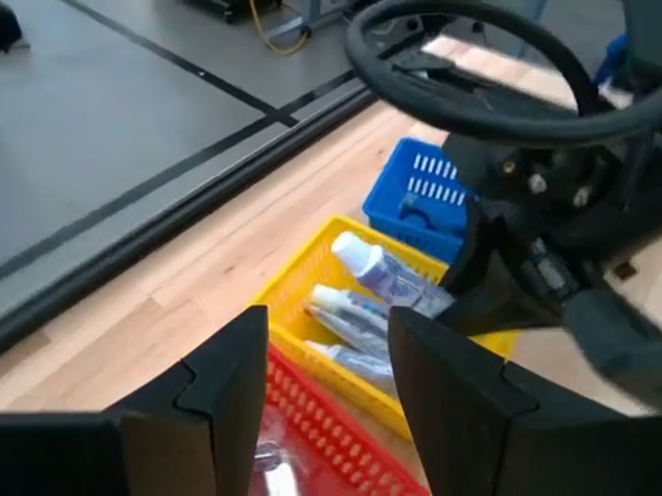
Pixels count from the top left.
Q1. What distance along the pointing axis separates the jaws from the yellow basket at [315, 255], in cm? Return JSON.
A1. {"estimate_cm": 22.7}

